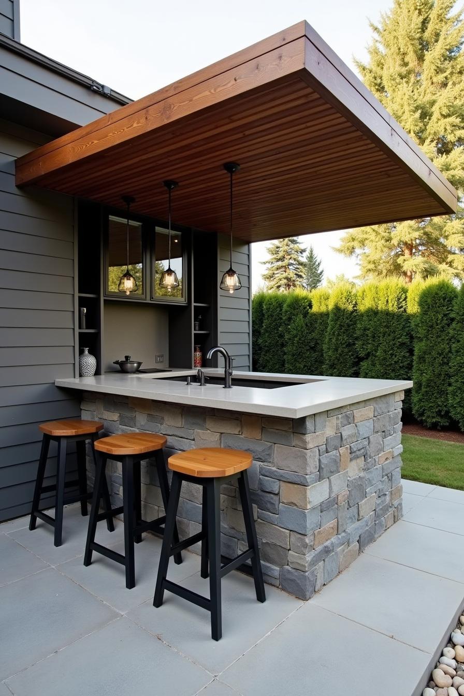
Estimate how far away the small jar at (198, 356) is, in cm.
492.6
